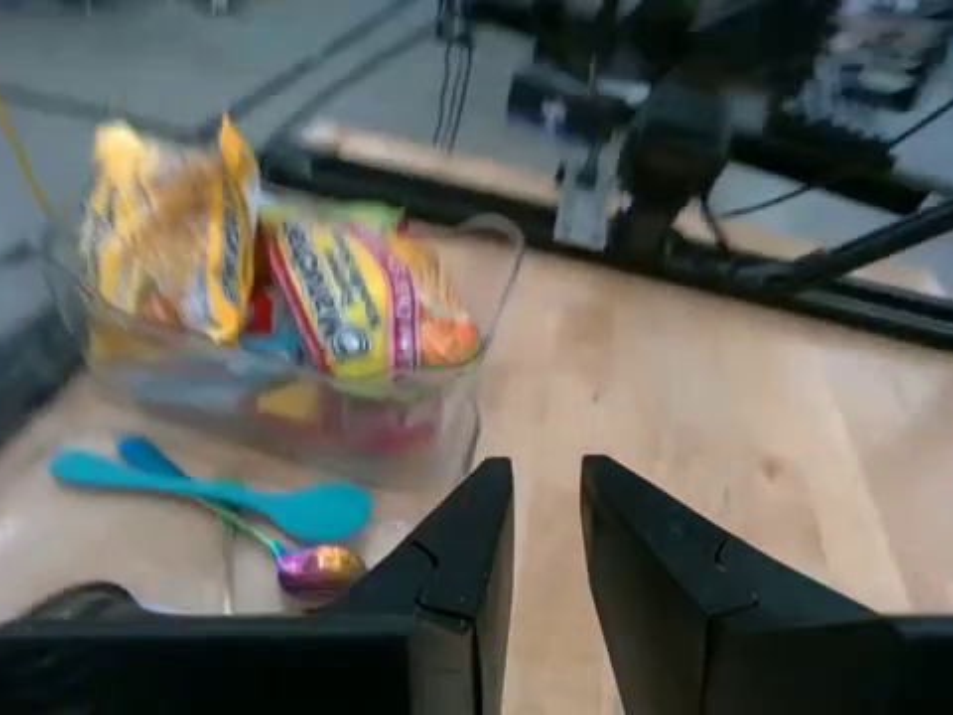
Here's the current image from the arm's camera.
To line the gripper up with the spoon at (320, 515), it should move 101 millimeters to the left and 146 millimeters down.
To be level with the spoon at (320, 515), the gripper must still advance 211 millimeters.
